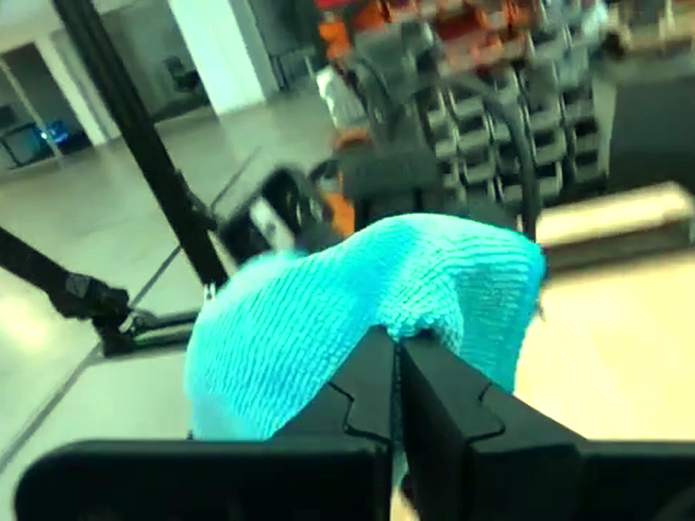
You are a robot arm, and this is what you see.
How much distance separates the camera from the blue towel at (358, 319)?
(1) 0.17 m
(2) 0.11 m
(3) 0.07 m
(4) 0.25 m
(2)
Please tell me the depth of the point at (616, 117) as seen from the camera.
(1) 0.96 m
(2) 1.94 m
(2)
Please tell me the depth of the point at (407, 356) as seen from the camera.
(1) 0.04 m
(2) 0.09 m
(2)
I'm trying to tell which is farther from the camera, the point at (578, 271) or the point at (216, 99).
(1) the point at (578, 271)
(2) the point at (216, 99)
(2)
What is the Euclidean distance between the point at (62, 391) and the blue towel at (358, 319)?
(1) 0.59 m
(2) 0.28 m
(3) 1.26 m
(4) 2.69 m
(4)
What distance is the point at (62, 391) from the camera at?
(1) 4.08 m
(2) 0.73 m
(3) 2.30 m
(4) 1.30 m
(3)
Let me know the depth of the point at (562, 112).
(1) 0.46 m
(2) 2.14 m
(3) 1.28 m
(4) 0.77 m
(2)
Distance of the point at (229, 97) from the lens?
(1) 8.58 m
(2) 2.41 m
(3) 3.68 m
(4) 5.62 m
(4)
